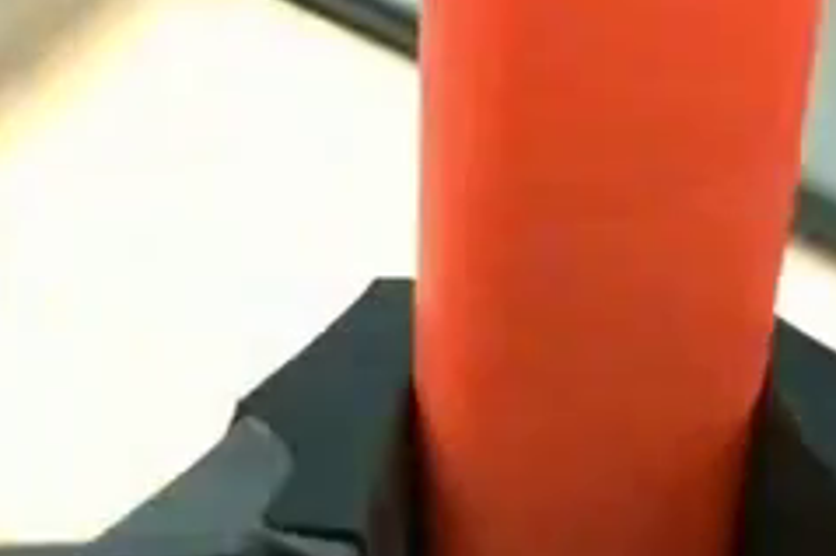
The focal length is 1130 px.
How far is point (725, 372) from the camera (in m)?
0.078
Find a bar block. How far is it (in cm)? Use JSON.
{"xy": [631, 232], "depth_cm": 7.4}
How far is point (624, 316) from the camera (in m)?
0.076
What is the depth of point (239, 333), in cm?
55.1
